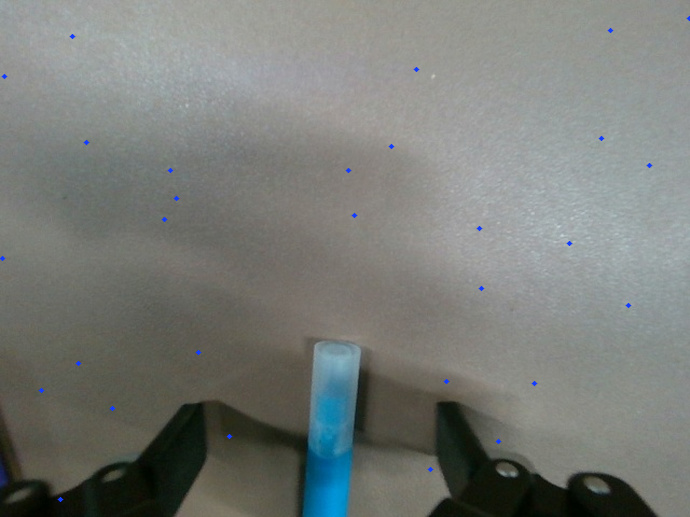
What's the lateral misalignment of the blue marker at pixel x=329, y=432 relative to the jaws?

0.5 cm to the right.

